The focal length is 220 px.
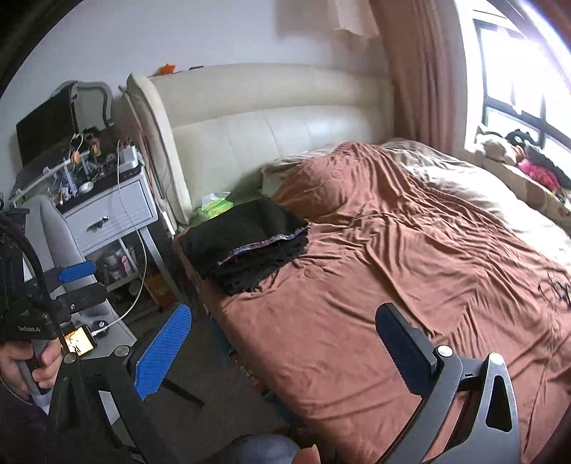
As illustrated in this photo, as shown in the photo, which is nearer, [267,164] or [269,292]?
[269,292]

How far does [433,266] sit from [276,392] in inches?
21.30

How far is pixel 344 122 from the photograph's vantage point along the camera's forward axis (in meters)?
1.232

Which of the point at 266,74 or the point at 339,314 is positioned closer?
the point at 339,314

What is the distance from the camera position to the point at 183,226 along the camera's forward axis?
2.889 ft

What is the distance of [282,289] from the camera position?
0.560m

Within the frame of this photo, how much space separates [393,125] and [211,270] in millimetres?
1760

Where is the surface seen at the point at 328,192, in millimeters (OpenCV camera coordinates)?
(167, -188, 799)

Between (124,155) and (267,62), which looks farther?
(267,62)

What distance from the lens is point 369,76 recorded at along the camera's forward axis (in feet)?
4.006

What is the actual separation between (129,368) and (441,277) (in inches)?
27.14

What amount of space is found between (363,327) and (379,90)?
1.713 m

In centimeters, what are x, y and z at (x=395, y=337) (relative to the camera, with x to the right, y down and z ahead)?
(5.5, 4.5, 9.2)

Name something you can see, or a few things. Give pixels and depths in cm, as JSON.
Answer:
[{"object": "white nightstand", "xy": [106, 211], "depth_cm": 53.8}]

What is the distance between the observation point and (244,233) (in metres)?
0.577

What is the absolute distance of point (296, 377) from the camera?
36.6 centimetres

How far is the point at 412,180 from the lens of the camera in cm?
93.8

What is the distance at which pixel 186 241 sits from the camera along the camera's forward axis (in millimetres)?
584
